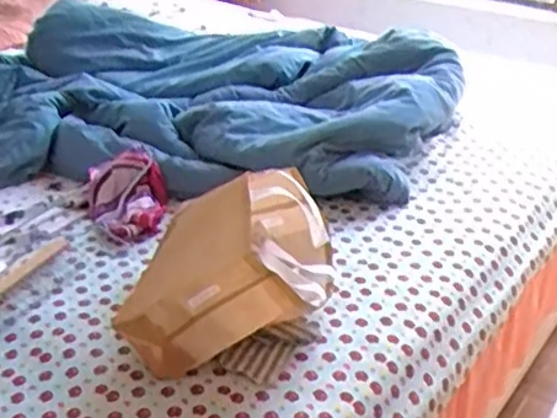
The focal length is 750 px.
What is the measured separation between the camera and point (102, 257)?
1363 mm

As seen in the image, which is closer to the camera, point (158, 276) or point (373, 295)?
point (158, 276)

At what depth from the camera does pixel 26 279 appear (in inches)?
50.24

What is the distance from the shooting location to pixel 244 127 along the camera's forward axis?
1627 mm

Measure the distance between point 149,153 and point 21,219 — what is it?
0.288 meters

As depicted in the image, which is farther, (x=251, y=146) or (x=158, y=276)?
(x=251, y=146)

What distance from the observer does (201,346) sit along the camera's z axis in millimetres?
1073

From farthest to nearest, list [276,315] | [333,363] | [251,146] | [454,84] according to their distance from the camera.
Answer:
1. [454,84]
2. [251,146]
3. [333,363]
4. [276,315]

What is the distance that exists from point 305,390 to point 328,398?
0.038 metres

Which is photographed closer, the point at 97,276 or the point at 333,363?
the point at 333,363

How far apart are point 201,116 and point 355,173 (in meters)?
0.376

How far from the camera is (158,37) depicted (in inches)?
74.59

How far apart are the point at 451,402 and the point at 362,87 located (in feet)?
2.590

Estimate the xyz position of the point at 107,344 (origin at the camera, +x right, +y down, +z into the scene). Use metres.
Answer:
(-0.265, 0.211, 1.159)

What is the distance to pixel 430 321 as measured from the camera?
1263 mm

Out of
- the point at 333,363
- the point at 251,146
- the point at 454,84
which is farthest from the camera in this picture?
the point at 454,84

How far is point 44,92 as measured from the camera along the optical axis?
1817 millimetres

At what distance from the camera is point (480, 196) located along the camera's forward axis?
1.590 m

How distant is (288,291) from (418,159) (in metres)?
0.726

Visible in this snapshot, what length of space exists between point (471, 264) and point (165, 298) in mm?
612

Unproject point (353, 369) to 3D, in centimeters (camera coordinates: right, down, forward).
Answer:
(11.5, 24.5, 114.7)

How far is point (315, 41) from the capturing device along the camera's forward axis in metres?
1.967

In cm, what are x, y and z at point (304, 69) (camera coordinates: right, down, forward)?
(6.6, -35.6, 191.0)
